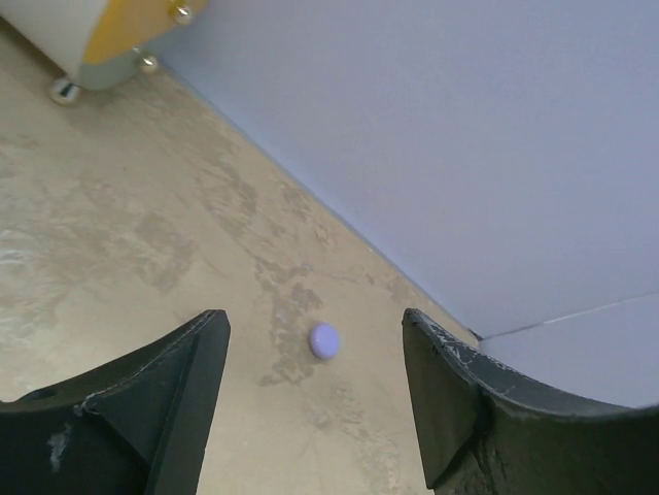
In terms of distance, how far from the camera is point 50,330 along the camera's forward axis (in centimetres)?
34.0

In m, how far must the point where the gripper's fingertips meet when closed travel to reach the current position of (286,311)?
0.410

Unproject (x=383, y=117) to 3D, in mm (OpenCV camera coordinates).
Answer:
(74, -203, 607)

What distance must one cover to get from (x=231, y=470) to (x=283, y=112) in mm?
489

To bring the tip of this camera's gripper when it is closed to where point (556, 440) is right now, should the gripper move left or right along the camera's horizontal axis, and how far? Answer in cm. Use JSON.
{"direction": "right", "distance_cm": 3.5}

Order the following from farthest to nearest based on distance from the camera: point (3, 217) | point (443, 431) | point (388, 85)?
point (388, 85) > point (3, 217) > point (443, 431)

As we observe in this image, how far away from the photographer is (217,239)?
51.1 centimetres

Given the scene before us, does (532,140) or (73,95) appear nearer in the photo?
(73,95)

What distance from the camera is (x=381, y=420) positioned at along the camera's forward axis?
23.85 inches

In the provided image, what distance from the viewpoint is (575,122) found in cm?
57.5

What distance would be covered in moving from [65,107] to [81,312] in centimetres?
22.8

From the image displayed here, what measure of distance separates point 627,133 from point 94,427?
2.367 feet

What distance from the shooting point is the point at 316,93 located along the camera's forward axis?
0.591 meters

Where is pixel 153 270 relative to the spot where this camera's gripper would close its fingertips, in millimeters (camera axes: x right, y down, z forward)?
(-187, -4, 282)

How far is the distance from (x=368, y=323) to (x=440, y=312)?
278mm

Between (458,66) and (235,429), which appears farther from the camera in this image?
(458,66)

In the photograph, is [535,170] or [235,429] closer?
[235,429]

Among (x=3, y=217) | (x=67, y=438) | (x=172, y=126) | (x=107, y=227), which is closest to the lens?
(x=67, y=438)

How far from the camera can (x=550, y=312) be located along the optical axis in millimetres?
904

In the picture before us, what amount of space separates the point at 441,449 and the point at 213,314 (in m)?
0.081

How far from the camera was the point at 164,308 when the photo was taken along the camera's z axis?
42.3 cm

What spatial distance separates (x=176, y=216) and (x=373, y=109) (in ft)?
1.062

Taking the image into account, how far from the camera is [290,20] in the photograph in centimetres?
52.1

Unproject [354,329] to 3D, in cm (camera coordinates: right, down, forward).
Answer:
(3.2, 12.6, 64.4)

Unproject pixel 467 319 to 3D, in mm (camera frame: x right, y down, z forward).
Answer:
(317, 162, 952)

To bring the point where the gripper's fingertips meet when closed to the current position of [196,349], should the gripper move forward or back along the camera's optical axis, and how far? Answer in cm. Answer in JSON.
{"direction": "back", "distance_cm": 3.7}

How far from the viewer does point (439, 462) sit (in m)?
0.098
